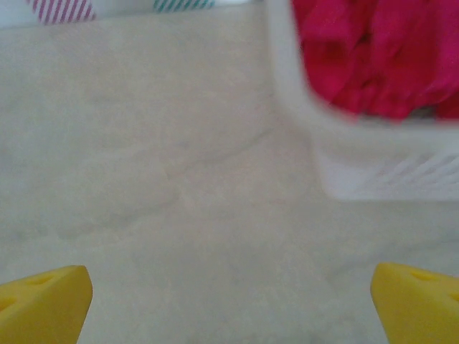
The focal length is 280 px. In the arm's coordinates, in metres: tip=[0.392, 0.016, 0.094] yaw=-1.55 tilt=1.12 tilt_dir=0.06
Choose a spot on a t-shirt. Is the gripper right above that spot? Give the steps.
T-shirt: pixel (373, 50)
Spot straight below the gripper: (243, 326)
Error right in the image ≈ 0.097 m
Error up in the image ≈ 0.152 m
Image right, in the arm's axes = (cos(yaw), sin(yaw)) = (cos(-1.55), sin(-1.55)) = (0.021, -1.000)
Image up, in the arm's axes = (-sin(yaw), cos(yaw)) = (1.000, 0.021)
Move = error right · image right + error up · image up = 0.097 · (0.021, -1.000) + 0.152 · (1.000, 0.021) = (0.154, -0.094) m
Goal = tip + move = (0.392, 0.016) + (0.154, -0.094) = (0.546, -0.078) m
Length of the move = √(0.154² + (-0.094)²) = 0.180 m
Lined up (within 0.02 m)? 0.180 ≥ 0.02, so no
